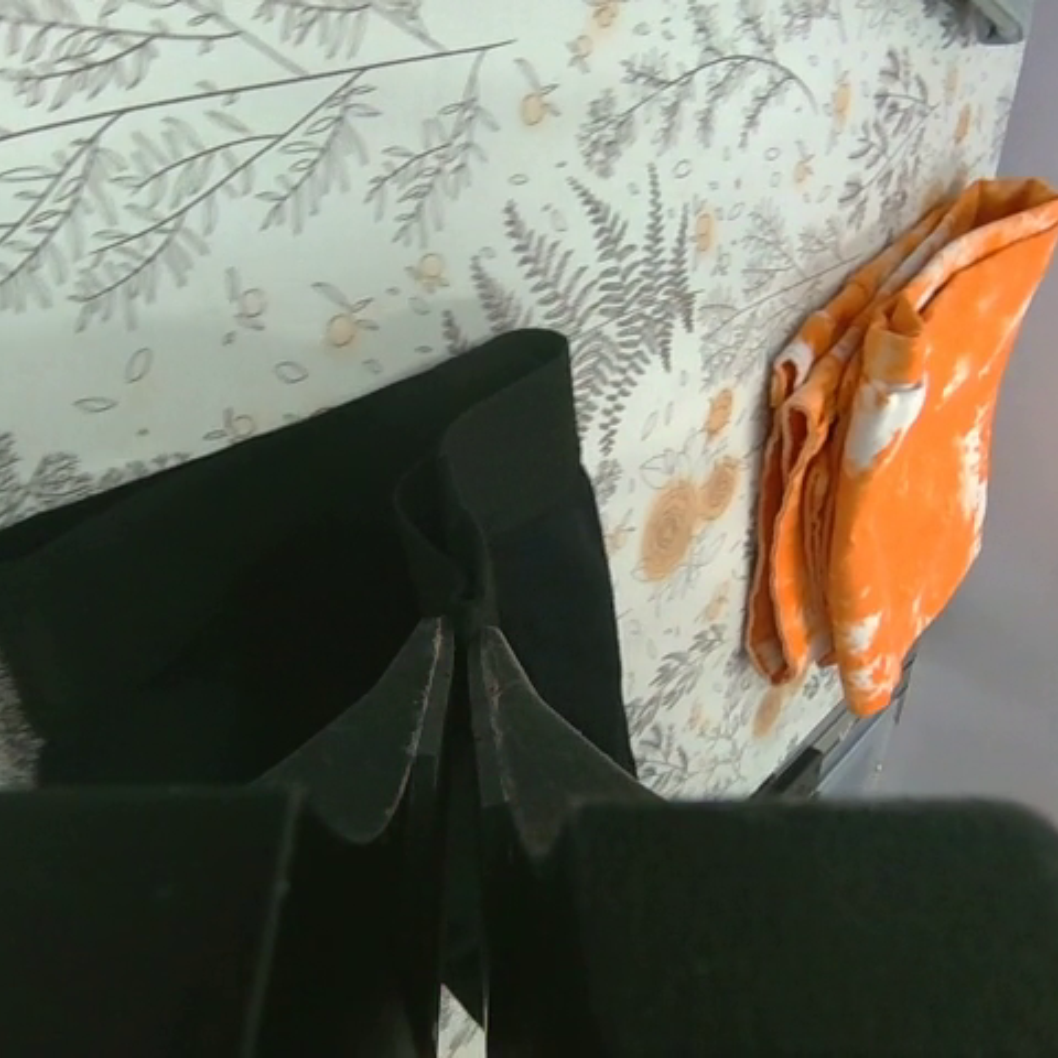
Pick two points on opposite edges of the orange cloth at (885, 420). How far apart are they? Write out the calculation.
True size ≈ 26.6 cm
Edges: (823, 662), (941, 206)
Apparent size = sqrt((941 - 823)^2 + (662 - 206)^2) = 471 px
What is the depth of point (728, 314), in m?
0.35
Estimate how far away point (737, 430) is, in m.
0.39
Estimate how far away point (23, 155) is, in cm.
15.3
